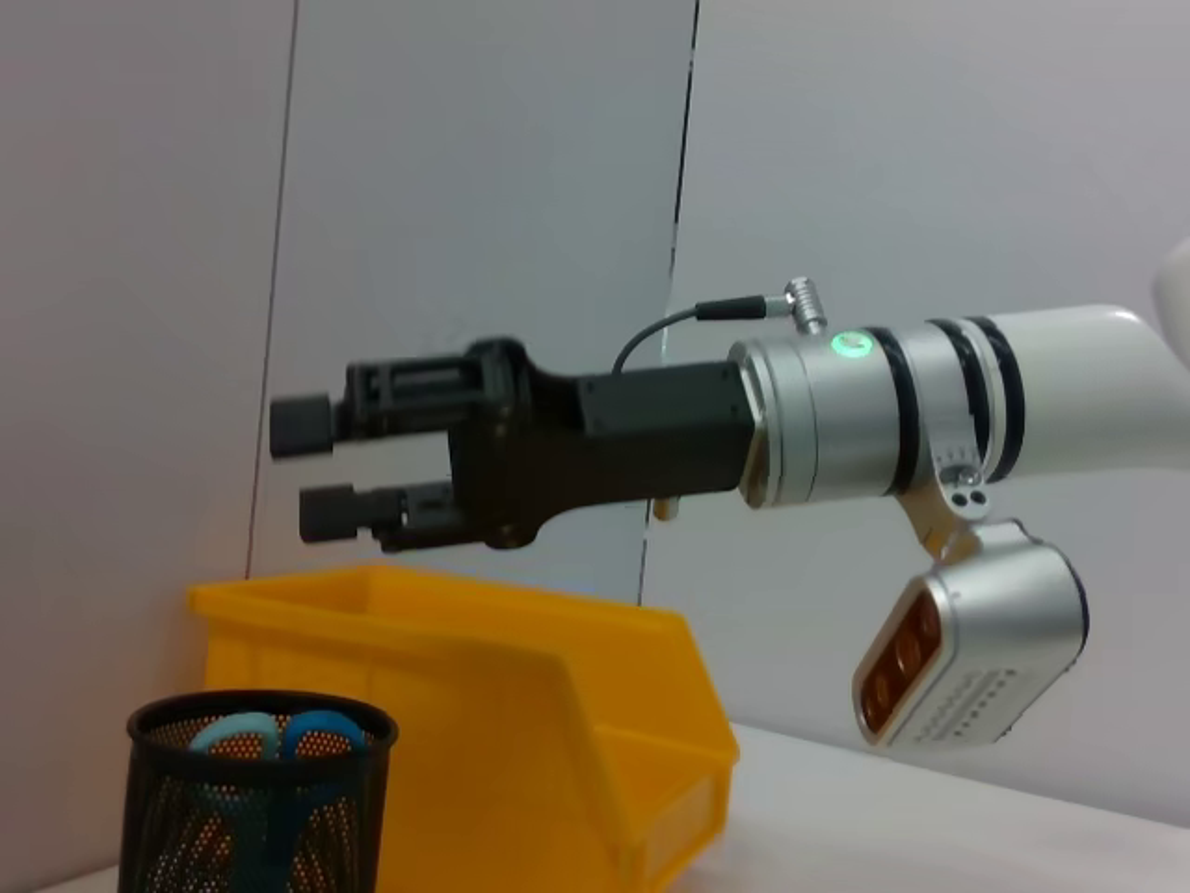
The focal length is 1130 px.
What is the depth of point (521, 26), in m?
0.695
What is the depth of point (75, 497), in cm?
46.5
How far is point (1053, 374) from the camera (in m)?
0.363
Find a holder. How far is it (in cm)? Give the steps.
Pixel: (261, 802)
Edges: (127, 791), (385, 791)
Apparent size = 385 - 127 = 258 px
True size ≈ 7.5 cm
Depth = focal length * true size / apparent size = 1130 * 7.5 / 258 = 32.8 cm
